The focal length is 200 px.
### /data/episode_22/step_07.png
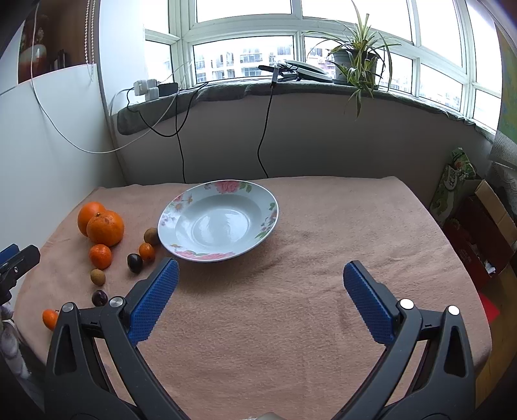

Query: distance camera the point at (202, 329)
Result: 169 millimeters
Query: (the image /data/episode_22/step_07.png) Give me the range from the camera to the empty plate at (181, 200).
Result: 320 millimeters
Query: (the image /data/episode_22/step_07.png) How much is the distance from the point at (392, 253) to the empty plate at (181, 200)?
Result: 340 millimeters
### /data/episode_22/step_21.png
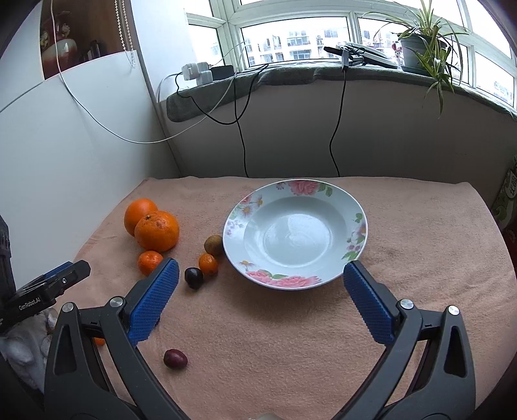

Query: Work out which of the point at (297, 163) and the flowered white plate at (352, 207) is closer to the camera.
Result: the flowered white plate at (352, 207)
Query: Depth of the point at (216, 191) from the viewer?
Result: 374 millimeters
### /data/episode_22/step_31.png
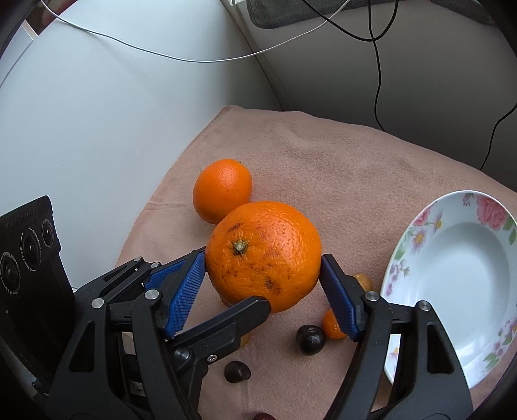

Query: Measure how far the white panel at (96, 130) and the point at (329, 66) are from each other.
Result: 405 millimeters
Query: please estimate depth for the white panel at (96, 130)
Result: 206 millimeters
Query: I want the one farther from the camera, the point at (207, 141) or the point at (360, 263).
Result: the point at (207, 141)
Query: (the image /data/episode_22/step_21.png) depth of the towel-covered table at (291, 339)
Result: 157 millimeters
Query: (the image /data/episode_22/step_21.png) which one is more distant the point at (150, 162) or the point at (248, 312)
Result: the point at (150, 162)
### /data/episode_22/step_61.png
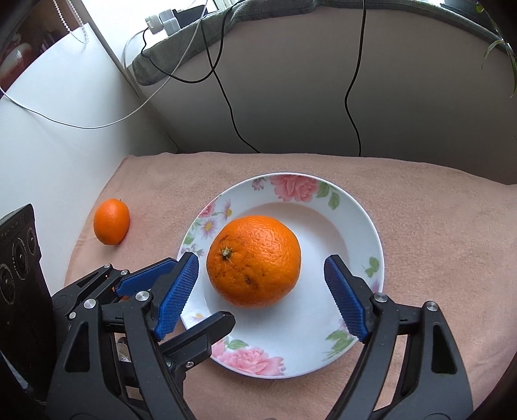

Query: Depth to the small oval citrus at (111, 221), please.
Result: 241 millimeters
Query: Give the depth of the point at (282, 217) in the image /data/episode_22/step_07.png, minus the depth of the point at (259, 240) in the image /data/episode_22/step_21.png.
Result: 52 millimeters
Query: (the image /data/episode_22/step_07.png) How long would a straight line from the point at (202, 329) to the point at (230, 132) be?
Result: 451 millimeters
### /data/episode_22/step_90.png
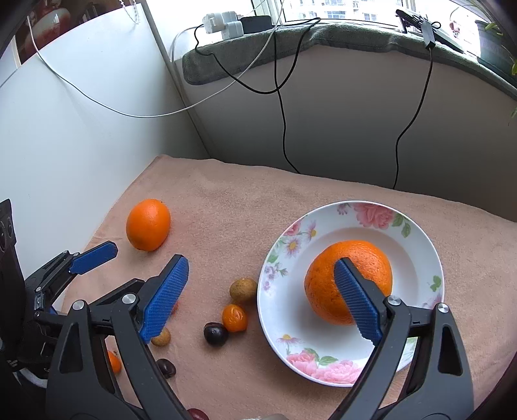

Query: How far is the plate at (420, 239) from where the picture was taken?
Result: 150 millimeters
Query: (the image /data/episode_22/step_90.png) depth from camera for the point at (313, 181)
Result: 270 millimeters
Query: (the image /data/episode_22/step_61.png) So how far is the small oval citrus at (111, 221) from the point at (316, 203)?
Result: 285 millimeters
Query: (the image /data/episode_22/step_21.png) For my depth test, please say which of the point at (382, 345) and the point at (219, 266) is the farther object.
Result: the point at (219, 266)
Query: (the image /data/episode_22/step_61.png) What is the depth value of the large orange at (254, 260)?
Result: 123 millimeters
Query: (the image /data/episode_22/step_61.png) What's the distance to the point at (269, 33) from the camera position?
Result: 215 millimeters
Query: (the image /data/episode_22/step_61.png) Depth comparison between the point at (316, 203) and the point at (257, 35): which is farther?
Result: the point at (257, 35)
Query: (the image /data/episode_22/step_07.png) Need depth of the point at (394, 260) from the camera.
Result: 220 millimeters
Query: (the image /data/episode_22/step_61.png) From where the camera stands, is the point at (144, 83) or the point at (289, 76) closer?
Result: the point at (289, 76)
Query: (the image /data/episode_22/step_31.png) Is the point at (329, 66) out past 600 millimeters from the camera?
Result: no
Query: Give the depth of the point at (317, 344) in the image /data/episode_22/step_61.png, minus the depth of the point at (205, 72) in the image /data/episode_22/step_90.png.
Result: -235 millimeters
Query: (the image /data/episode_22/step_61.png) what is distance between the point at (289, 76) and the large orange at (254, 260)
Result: 289 millimeters
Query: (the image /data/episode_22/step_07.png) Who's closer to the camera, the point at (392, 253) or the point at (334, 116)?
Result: the point at (392, 253)
